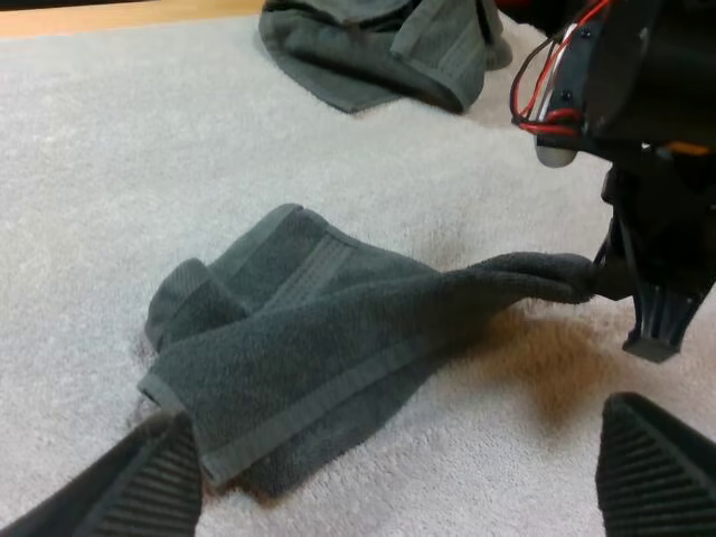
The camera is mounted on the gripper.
From the lens, point column 103, row 365 is about 39.1 cm away.
Looking through the camera, point column 250, row 431 is about 34.4 cm away.
In this photo, of point column 284, row 337 and point column 503, row 87, the one closer to the camera is point column 284, row 337.
